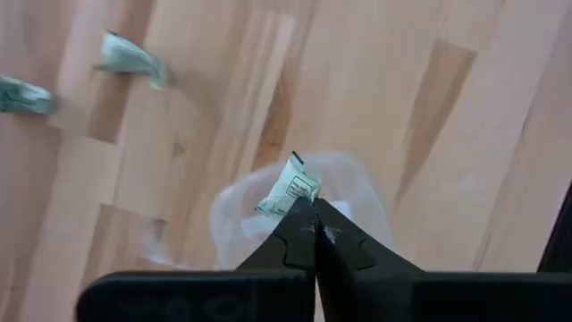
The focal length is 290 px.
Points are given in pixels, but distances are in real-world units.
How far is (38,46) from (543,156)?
0.350 meters

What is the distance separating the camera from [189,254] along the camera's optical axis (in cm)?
19.4

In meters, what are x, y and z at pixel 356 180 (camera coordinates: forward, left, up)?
(0.200, -0.047, -0.011)

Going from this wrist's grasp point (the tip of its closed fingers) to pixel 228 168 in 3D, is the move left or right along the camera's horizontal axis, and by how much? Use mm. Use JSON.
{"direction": "left", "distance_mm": 50}

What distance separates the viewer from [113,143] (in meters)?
0.185

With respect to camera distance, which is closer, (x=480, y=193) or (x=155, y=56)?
(x=155, y=56)

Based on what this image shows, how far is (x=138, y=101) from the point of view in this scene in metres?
0.184

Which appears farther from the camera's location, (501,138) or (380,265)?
(501,138)

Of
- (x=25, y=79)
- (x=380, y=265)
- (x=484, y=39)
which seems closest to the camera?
(x=380, y=265)

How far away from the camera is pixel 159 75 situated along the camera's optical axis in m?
0.184

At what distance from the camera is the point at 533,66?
0.671 ft

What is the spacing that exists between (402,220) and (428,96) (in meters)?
0.089

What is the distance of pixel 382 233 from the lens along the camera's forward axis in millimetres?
204

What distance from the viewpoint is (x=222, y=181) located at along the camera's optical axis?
0.192 meters

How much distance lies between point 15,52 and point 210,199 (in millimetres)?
148

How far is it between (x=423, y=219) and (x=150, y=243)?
0.621ft

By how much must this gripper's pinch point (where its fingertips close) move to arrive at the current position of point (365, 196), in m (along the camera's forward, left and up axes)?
(0.092, -0.044, -0.003)

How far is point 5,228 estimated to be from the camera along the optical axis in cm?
18.4

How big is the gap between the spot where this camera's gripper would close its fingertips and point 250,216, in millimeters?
95

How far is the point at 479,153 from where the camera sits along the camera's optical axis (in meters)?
0.206

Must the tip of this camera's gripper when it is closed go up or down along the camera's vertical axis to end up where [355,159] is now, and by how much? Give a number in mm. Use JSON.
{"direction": "up", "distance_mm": 22}

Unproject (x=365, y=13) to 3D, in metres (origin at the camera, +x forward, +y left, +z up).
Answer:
(0.191, -0.051, 0.100)

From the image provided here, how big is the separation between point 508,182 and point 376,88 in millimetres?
121

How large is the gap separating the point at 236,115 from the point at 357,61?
0.088 meters

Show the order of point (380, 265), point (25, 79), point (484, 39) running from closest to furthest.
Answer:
point (380, 265) < point (25, 79) < point (484, 39)

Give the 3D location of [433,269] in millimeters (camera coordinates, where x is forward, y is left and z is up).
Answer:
(210, -106, -77)

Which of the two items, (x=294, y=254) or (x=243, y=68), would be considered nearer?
(x=294, y=254)
